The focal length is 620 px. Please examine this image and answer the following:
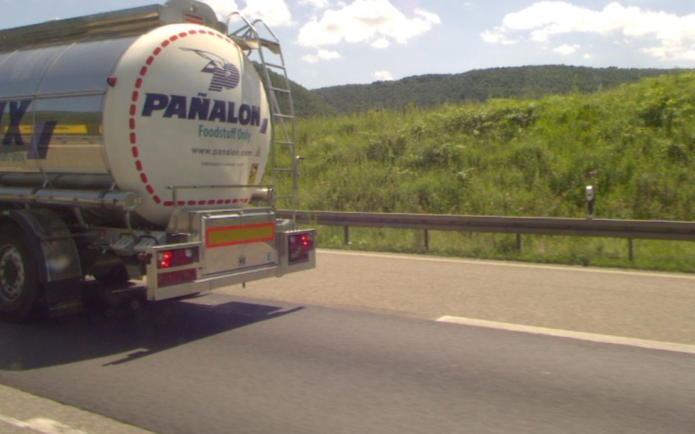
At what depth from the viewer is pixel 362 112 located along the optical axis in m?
23.3

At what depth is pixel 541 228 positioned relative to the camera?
1145 centimetres

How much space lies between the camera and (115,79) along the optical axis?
19.3 feet

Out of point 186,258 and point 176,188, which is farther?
point 176,188

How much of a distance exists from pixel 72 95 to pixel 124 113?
35.2 inches

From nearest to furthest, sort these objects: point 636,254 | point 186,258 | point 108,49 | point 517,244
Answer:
point 186,258, point 108,49, point 636,254, point 517,244

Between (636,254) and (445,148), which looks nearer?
(636,254)

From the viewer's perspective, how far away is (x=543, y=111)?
17.9 m

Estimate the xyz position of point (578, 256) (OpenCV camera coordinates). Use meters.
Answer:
(4.13, 0.67, 10.92)

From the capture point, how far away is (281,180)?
6.89 metres

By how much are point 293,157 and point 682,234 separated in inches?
274

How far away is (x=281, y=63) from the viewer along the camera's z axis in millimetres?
6921

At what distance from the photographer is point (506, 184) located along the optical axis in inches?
624

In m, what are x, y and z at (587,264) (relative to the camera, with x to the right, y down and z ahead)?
(4.17, 0.79, 10.66)

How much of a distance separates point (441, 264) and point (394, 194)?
612 cm

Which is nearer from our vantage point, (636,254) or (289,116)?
(289,116)

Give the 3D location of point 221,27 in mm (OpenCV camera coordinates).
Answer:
(-1301, -1880, 6288)

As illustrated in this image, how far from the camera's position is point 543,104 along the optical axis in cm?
1832

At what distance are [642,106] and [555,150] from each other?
281 cm

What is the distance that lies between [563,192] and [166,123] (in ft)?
37.7

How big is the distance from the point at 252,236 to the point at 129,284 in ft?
12.2

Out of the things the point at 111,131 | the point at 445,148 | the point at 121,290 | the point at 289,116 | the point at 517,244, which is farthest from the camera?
the point at 445,148

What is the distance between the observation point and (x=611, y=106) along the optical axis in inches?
670
